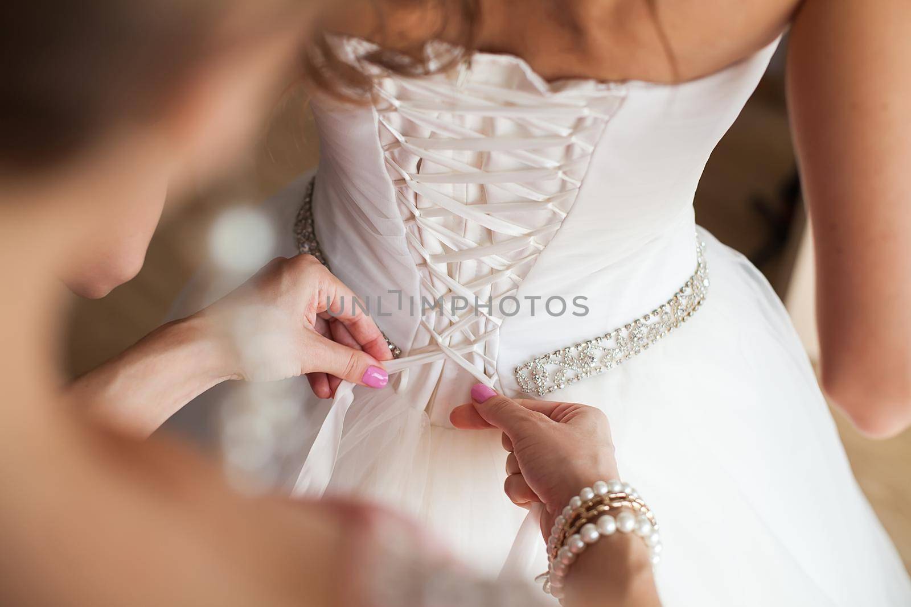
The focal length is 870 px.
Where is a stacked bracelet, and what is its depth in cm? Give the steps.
Pixel: (595, 525)
Edge pixels: (536, 578), (641, 500)
Apparent size = sqrt((641 - 536)^2 + (578 - 500)^2) = 131 px
Real size: about 7.7 cm
Depth = focal length * real size / apparent size = 870 * 7.7 / 131 = 51.1 cm
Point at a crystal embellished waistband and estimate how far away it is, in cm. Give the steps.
Pixel: (616, 339)
Edge pixels: (523, 391), (707, 285)
Apparent size = sqrt((707 - 523)^2 + (391 - 285)^2) = 212 px
Real size: about 16.0 cm
Depth = focal length * real size / apparent size = 870 * 16.0 / 212 = 65.7 cm
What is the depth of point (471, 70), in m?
0.522
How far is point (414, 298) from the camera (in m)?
0.650
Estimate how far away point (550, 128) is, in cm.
54.0
